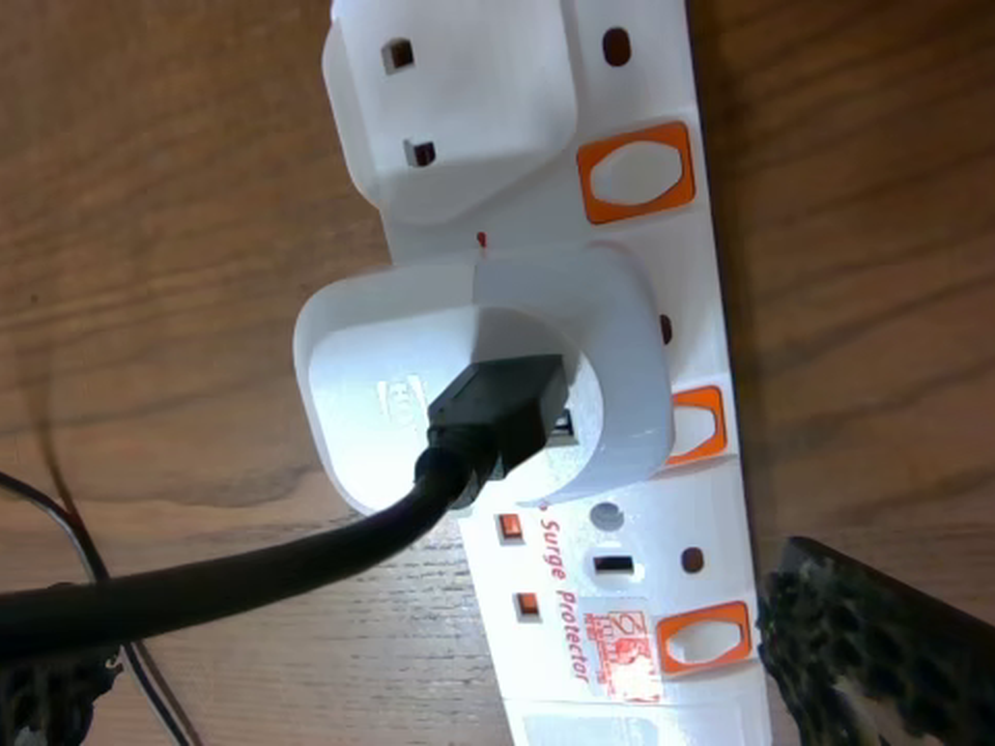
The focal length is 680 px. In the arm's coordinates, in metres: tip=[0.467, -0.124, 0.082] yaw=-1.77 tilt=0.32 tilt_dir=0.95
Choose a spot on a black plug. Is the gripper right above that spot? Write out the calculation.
Black plug: at (492, 415)
Going straight down, the gripper lands at: (507, 404)
Offset right in the picture ≈ 0.010 m, after correcting for the viewing angle (in raw pixels, the point is left of the landing spot)
Offset up in the picture ≈ 0.031 m
Picture right, in the arm's axes = (cos(yaw), sin(yaw)) = (cos(-1.77), sin(-1.77)) = (-0.198, -0.980)
Picture up, in the arm's axes = (-sin(yaw), cos(yaw)) = (0.980, -0.198)
Move = offset right * picture right + offset up * picture up = 0.010 * (-0.198, -0.980) + 0.031 * (0.980, -0.198) = (0.028, -0.016) m
Target = tip + move = (0.467, -0.124) + (0.028, -0.016) = (0.495, -0.140) m
Distance to move = sqrt(0.028^2 + (-0.016)^2) = 0.032 m
Lined up (within 0.02 m)? 0.032 >= 0.02, so no
